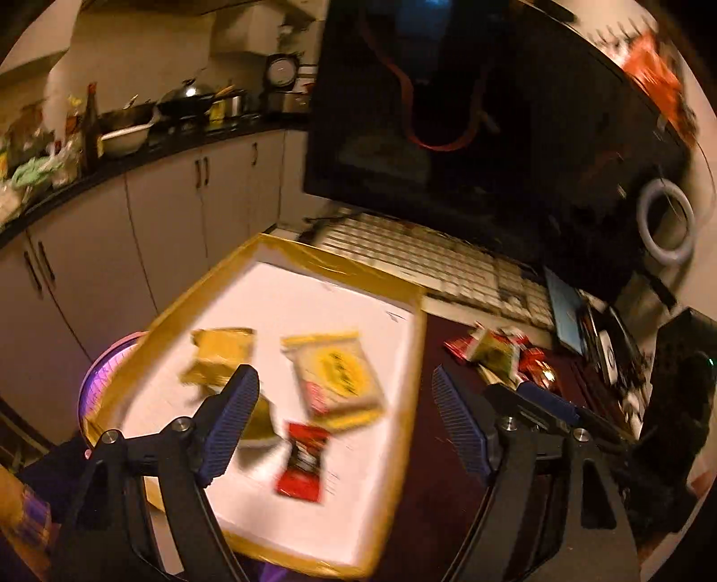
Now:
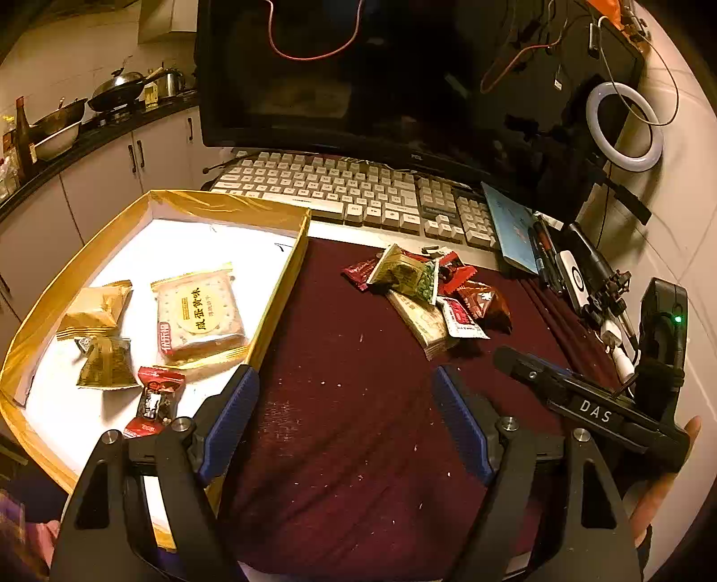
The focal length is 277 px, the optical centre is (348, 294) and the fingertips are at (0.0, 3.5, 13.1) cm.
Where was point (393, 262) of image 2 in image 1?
[487, 343]
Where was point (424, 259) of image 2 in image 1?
[503, 339]
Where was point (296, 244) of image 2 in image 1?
[414, 319]
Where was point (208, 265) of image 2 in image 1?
[334, 327]
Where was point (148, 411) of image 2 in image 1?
[303, 462]
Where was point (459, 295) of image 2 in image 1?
[528, 372]
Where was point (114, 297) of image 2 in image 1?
[245, 347]
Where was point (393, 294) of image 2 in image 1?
[482, 369]
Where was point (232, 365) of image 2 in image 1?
[373, 423]
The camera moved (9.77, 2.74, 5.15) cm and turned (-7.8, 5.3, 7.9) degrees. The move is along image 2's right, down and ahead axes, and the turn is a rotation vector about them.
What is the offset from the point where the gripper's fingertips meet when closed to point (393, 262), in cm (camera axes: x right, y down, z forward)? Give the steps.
Match in image 1: (487, 343)
Lens distortion: too large to triangulate
Estimated depth ≈ 25.8 cm
Right of the camera = (x − centre x) × depth / focal length = (393 − 348) × 25.8 / 277 = 4.2 cm
Down from the camera = (y − centre y) × depth / focal length = (262 − 294) × 25.8 / 277 = -3.0 cm
From the fingertips = (right, down, depth) − fingertips = (4.2, -3.0, 25.8) − (0.0, 3.5, 13.1) = (4.2, -6.5, 12.7) cm
Would closing now pinch that exact spot? no
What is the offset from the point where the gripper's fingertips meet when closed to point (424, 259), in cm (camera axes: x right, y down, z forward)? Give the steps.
Match in image 1: (503, 339)
Lens distortion: too large to triangulate
Estimated depth ≈ 30.7 cm
Right of the camera ≈ 8.7 cm
Down from the camera ≈ -4.0 cm
From the fingertips = (right, down, depth) − fingertips = (8.7, -4.0, 30.7) − (0.0, 3.5, 13.1) = (8.7, -7.5, 17.6) cm
Would closing now pinch that exact spot? no
